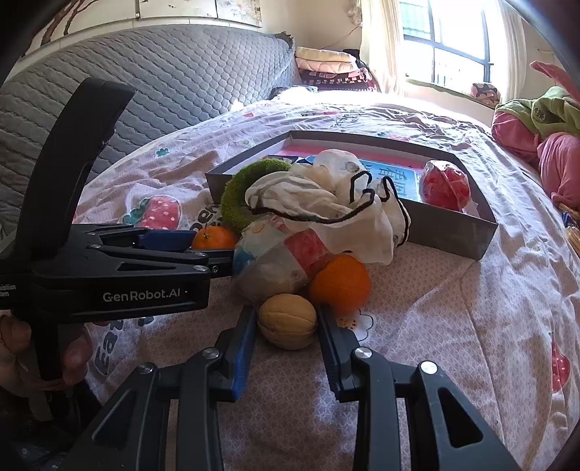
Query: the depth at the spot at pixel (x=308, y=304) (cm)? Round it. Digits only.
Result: 12
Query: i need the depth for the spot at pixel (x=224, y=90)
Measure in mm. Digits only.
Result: 843
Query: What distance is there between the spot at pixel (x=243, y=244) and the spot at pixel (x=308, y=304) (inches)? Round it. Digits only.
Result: 2
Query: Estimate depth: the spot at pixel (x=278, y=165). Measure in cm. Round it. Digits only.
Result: 18
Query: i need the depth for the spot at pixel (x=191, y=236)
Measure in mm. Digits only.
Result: 189
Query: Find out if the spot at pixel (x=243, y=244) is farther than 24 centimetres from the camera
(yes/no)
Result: No.
